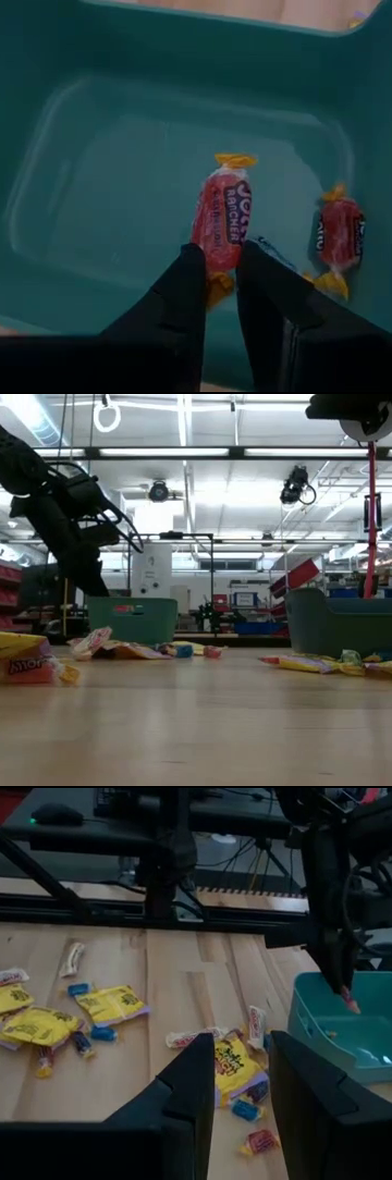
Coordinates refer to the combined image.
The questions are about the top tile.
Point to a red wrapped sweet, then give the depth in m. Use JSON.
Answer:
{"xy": [222, 222], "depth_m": 0.106}

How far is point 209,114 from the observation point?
7.77 inches

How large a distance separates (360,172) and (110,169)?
12.9cm

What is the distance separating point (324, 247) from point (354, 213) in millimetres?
22

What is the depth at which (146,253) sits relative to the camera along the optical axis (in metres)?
0.177

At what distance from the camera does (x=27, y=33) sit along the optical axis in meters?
0.170

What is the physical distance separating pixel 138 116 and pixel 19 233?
90mm

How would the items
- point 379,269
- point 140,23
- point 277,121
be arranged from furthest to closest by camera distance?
point 277,121
point 140,23
point 379,269

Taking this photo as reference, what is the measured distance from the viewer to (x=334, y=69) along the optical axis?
0.168 meters

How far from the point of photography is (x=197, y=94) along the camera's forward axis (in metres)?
0.199

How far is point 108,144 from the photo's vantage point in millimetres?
195

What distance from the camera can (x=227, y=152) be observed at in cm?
19.1

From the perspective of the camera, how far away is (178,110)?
0.199 m

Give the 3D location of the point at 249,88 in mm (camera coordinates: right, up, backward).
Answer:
(29, 58, -191)

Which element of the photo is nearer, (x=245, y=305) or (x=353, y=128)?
(x=245, y=305)

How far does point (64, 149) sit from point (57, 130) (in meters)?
0.013

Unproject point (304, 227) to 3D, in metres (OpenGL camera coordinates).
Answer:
(0.054, -0.015, -0.177)

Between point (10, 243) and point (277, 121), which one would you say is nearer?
point (10, 243)
